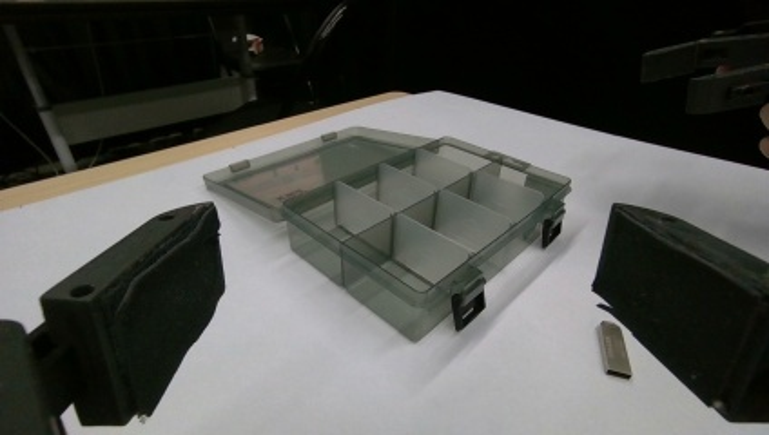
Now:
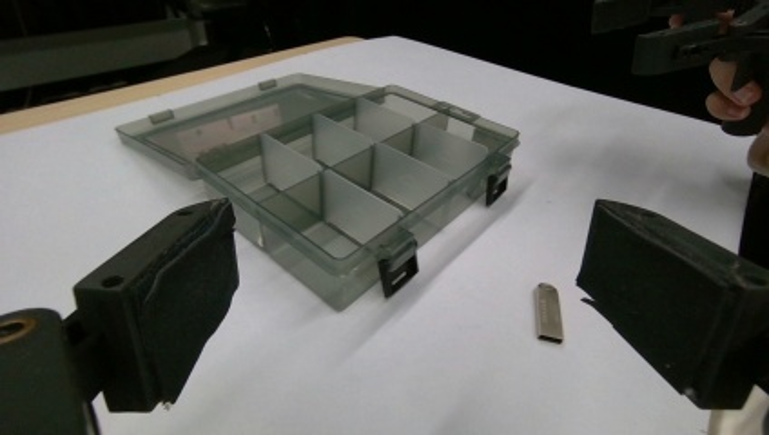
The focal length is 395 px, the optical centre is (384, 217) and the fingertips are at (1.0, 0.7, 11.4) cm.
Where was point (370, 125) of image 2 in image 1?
[430, 173]
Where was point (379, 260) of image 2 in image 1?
[453, 294]
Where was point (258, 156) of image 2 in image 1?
[331, 201]
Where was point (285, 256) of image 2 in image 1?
[363, 290]
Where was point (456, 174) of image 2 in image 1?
[517, 218]
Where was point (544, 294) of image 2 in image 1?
[608, 331]
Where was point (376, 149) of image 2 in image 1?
[439, 195]
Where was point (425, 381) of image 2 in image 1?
[501, 409]
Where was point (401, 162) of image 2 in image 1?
[464, 206]
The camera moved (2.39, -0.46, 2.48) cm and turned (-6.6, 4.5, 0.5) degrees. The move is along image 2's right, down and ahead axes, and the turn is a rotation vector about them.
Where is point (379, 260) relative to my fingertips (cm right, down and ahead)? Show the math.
Match in image 1: (453, 294)
Lens distortion: small
Without the rotation = (453, 294) rotated by (6.6, -4.5, -0.5) degrees = (421, 247)
Disparity in x = 421 - 379 = 42 px
Pixels from centre = 421 - 384 = 37 px
Depth = (focal length * move right - pixels from centre * move ahead) / disparity = (395 * 2.39 - 37 * 2.48) / 42 = (944.05 - 91.76) / 42 = 852.29 / 42 = 20.3 cm
Right of the camera = (x - centre x) * depth / focal length = (379 - 384) * 20.3 / 395 = -0.3 cm
Down from the camera = (y - centre y) * depth / focal length = (260 - 217) * 20.3 / 395 = 2.2 cm
From the fingertips = (right, down, depth) - fingertips = (-0.3, 2.2, 20.3) - (1.0, 0.7, 11.4) = (-1.3, 1.5, 8.9) cm
Between the fingers? no
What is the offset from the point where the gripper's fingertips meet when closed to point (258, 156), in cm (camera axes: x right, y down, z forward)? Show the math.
Match in image 1: (331, 201)
Lens distortion: small
Without the rotation = (331, 201) rotated by (6.6, -4.5, -0.5) degrees = (298, 155)
Disparity in x = 298 - 258 = 40 px
Pixels from centre = 298 - 384 = -86 px
Depth = (focal length * move right - pixels from centre * move ahead) / disparity = (395 * 2.39 - (-86) * 2.48) / 40 = (944.05 - (-213.28)) / 40 = 1157.33 / 40 = 28.9 cm
Right of the camera = (x - centre x) * depth / focal length = (258 - 384) * 28.9 / 395 = -9.2 cm
Down from the camera = (y - centre y) * depth / focal length = (156 - 217) * 28.9 / 395 = -4.5 cm
From the fingertips = (right, down, depth) - fingertips = (-9.2, -4.5, 28.9) - (1.0, 0.7, 11.4) = (-10.2, -5.2, 17.5) cm
Between the fingers? no
